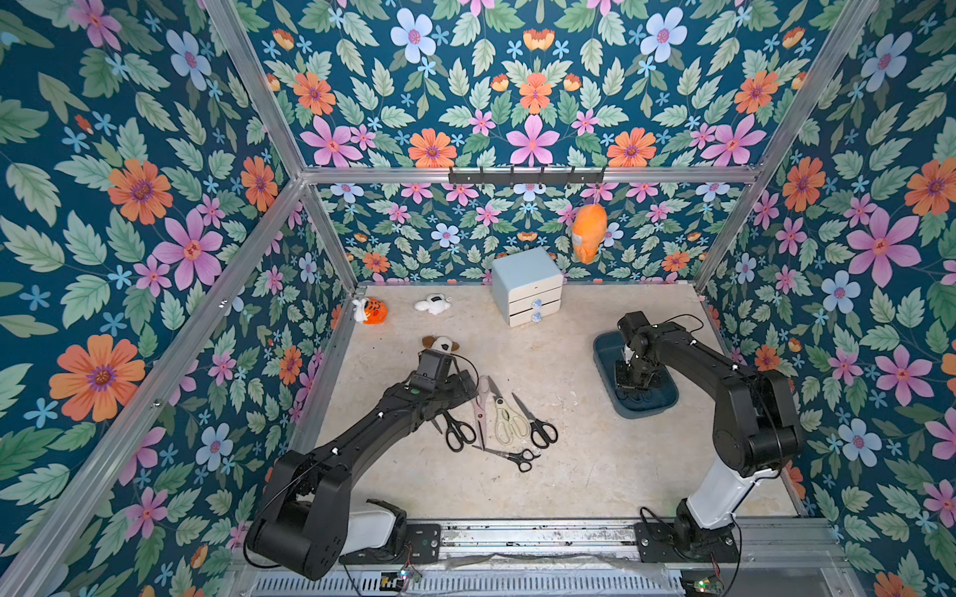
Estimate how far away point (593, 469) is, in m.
0.85
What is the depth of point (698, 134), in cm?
88.9
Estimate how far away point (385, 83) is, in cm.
79.8
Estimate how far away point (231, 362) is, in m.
0.75
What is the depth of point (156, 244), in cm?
59.2
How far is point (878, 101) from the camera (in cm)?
67.2
